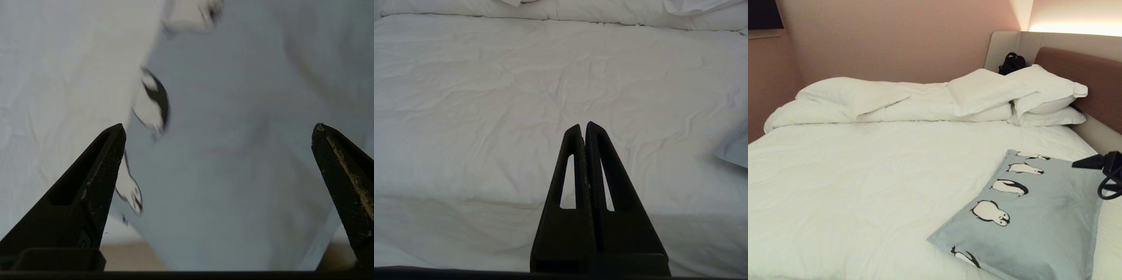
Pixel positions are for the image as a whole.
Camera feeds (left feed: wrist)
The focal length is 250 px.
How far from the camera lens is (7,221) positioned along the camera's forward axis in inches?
30.45

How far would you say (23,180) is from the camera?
73.1 centimetres

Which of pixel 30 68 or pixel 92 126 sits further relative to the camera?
pixel 30 68

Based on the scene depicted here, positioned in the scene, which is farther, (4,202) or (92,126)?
(4,202)

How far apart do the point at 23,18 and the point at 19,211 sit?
57.4cm

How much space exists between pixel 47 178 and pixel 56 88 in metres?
0.24

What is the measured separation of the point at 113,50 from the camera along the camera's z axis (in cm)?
56.7

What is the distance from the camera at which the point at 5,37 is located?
828 mm

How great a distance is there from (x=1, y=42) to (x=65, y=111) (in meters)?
0.43

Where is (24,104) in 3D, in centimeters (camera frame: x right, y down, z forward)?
(-47.3, -10.2, 75.0)

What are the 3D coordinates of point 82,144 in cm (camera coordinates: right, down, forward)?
(-24.7, 1.2, 60.6)

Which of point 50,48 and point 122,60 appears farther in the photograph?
point 50,48

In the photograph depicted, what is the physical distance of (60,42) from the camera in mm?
675

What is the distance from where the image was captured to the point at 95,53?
0.60 m

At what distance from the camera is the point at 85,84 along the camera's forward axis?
612 millimetres

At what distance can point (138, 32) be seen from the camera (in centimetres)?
52.7

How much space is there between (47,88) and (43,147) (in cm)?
16.2
